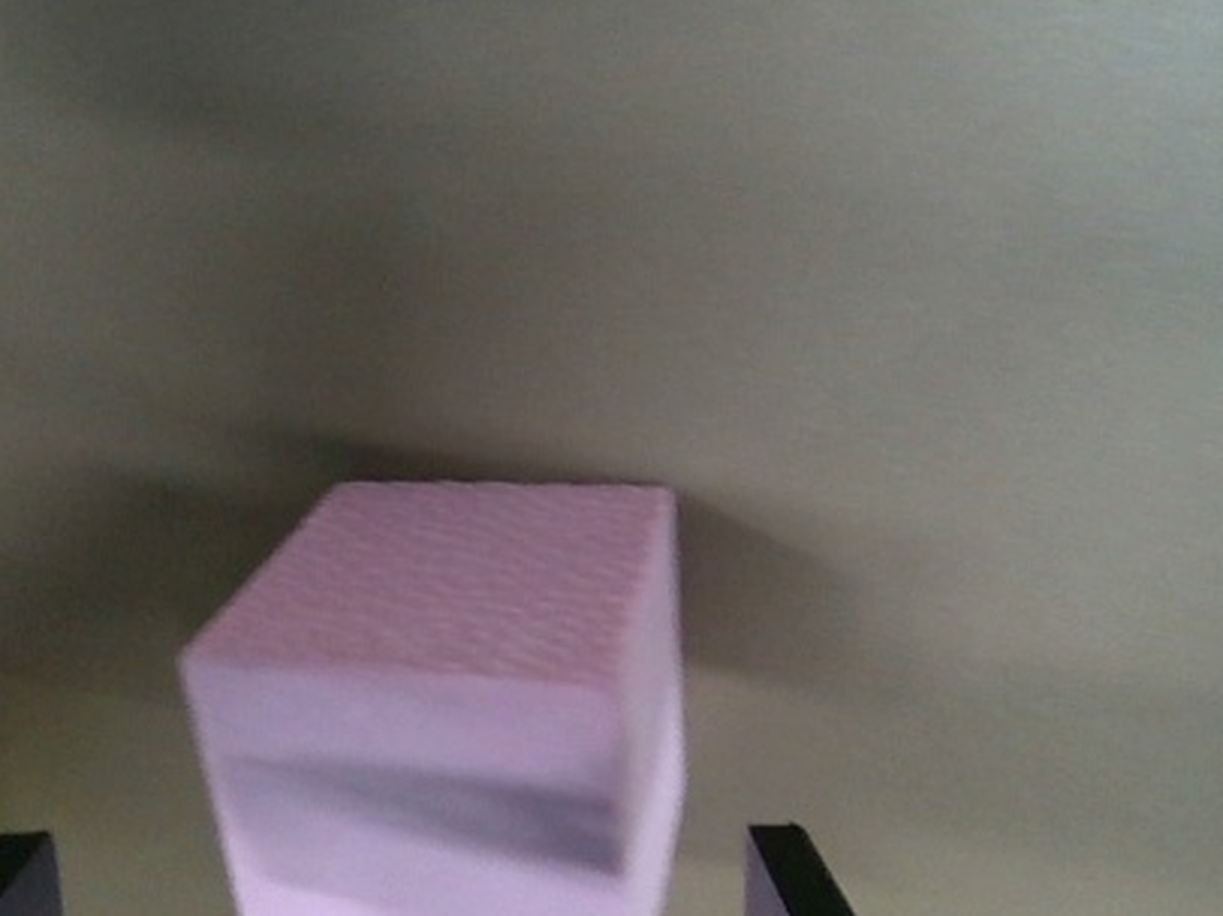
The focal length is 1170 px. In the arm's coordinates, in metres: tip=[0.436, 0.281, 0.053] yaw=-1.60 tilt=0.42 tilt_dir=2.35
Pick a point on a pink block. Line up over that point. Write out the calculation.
Pink block: pixel (447, 745)
Spot straight below the gripper: (406, 844)
Offset right in the image ~ 0.007 m
Offset up in the image ~ 0.020 m
Image right, in the arm's axes = (cos(yaw), sin(yaw)) = (cos(-1.60), sin(-1.60)) = (-0.029, -1.000)
Image up, in the arm's axes = (-sin(yaw), cos(yaw)) = (1.000, -0.029)
Move = offset right * image right + offset up * image up = 0.007 * (-0.029, -1.000) + 0.020 * (1.000, -0.029) = (0.020, -0.008) m
Goal = tip + move = (0.436, 0.281) + (0.020, -0.008) = (0.456, 0.273) m
Distance to move = sqrt(0.020**2 + (-0.008)**2) = 0.022 m
Lined up before the move (within 0.02 m)? 0.022 >= 0.02, so no
